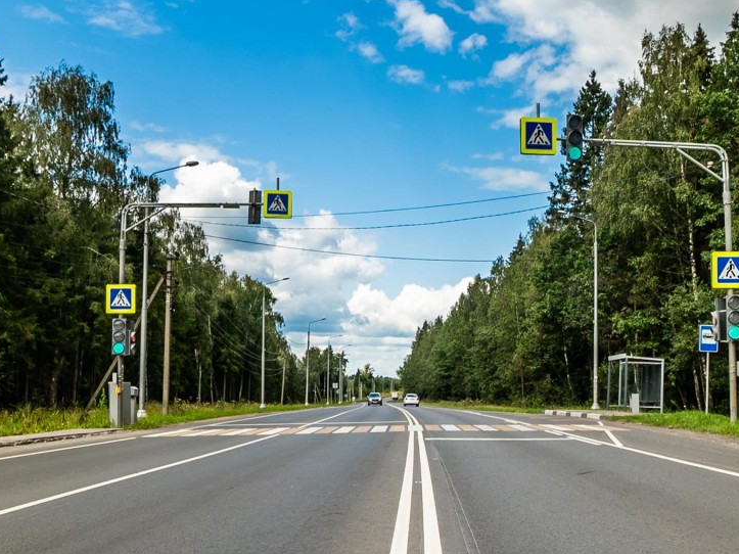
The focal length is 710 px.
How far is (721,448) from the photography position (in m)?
15.0

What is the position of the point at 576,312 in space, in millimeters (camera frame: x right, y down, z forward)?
(13900, 2369, 46698)

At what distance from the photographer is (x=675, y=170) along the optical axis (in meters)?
33.4

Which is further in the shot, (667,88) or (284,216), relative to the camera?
(667,88)

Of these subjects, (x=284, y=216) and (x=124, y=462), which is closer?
(x=124, y=462)

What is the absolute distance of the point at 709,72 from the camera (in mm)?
36695

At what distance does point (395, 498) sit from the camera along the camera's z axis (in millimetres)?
8541

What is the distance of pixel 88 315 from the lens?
4645cm

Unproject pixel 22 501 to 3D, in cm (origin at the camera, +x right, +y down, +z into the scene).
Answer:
(-414, 269, 851)

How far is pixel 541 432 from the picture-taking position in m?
20.8

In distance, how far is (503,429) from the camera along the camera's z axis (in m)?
22.8

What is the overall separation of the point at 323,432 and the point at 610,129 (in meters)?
26.6

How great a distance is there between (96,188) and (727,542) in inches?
1761

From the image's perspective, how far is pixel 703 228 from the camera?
34.0 m

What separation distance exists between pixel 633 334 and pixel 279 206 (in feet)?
86.4

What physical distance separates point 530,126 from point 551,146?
24.2 inches

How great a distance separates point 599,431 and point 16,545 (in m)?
18.3

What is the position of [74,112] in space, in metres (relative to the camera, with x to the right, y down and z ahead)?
(-17.89, -9.92, 44.21)

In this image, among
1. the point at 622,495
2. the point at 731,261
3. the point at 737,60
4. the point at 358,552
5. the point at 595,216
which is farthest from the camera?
the point at 595,216

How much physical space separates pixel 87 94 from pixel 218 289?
31888mm

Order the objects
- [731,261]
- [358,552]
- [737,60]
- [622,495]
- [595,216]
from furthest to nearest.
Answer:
1. [595,216]
2. [737,60]
3. [731,261]
4. [622,495]
5. [358,552]

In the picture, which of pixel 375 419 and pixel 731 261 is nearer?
pixel 731 261

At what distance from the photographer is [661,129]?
111 feet
